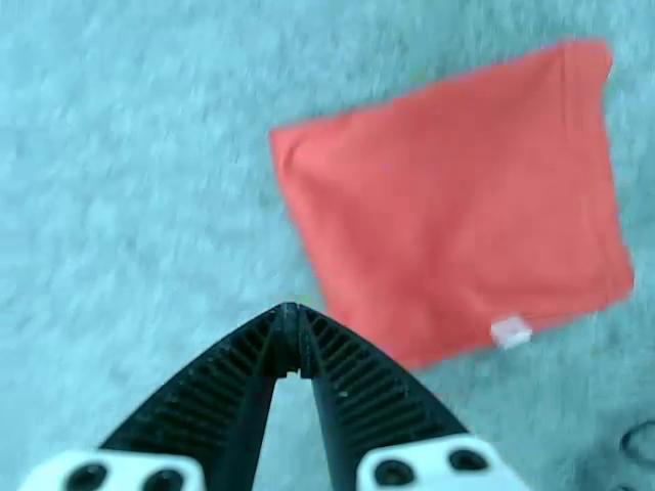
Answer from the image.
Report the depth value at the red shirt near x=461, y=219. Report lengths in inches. Roughly 10.3 inches.
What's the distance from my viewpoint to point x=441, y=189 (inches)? The depth is 10.2 inches.
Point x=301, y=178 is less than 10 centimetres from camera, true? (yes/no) no
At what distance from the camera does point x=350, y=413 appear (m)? Its depth is about 0.089 metres.
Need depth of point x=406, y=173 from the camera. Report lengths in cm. Depth: 25.8 centimetres.
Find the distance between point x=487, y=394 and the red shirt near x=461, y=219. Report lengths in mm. It comes to 106 millimetres.
